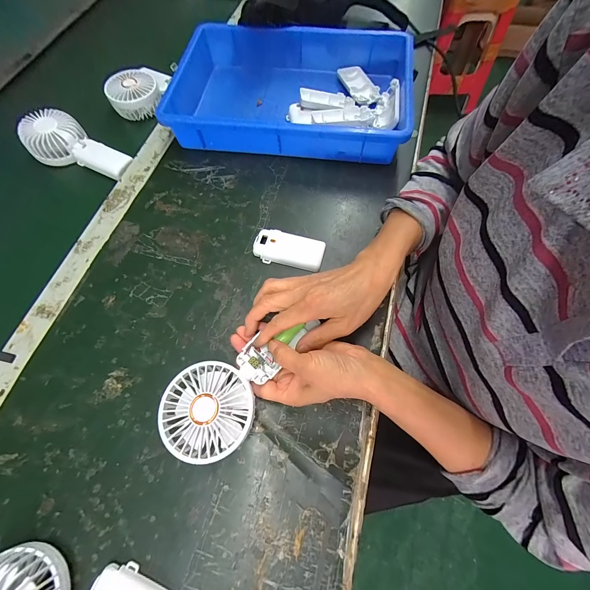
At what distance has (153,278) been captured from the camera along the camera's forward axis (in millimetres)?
365

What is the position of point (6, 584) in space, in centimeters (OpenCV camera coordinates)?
(-22.8, 23.0, 21.7)

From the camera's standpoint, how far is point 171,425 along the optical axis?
9.84 inches

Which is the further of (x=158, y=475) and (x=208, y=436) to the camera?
(x=158, y=475)

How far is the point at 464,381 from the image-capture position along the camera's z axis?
0.932 feet

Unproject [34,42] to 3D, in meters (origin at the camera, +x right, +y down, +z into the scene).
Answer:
(-0.710, -0.688, 0.746)

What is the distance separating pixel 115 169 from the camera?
44.5 centimetres

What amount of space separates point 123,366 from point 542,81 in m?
0.442

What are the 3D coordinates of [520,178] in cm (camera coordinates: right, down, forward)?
(16.2, -8.3, 19.7)

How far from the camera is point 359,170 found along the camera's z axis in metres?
0.428

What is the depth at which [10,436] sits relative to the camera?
29.3 cm

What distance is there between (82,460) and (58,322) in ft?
0.553

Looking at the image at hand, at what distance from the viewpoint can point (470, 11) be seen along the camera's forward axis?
47.73 inches

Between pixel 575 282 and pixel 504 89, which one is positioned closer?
pixel 575 282

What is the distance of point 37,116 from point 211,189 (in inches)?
12.84

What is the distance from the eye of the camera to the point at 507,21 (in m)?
1.233

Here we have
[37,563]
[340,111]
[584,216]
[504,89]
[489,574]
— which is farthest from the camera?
[489,574]

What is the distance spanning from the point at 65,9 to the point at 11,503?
42.88 inches

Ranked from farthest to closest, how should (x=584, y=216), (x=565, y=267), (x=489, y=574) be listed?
(x=489, y=574) → (x=565, y=267) → (x=584, y=216)

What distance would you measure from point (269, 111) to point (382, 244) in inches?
14.15

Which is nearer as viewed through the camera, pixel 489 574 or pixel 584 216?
pixel 584 216

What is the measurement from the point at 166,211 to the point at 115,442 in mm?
304

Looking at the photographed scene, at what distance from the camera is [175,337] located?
33.0cm
